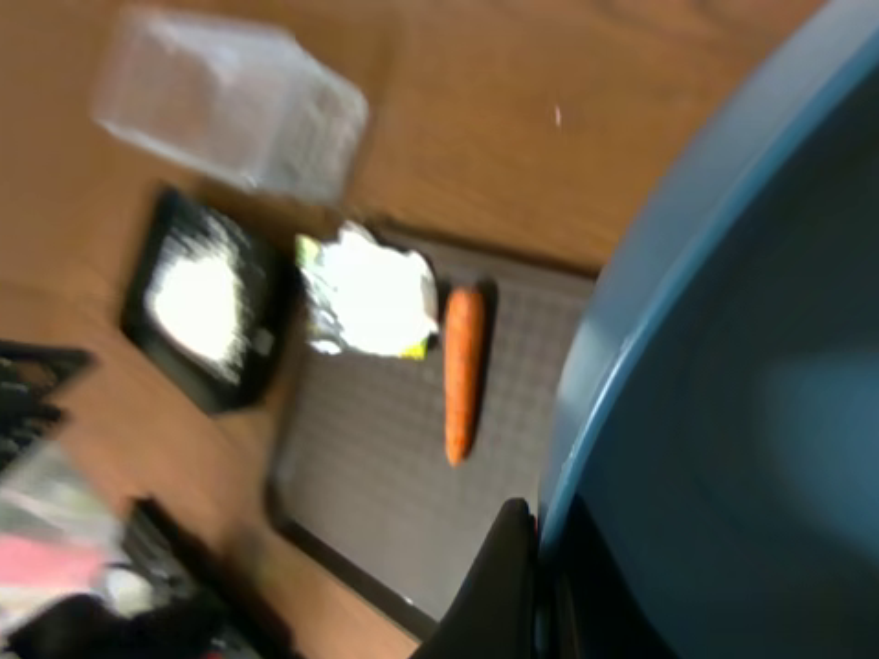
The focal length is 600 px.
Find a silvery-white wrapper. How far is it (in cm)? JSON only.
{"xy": [369, 281], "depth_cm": 50.3}
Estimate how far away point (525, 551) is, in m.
0.073
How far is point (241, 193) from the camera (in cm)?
67.0
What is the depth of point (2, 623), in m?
1.010
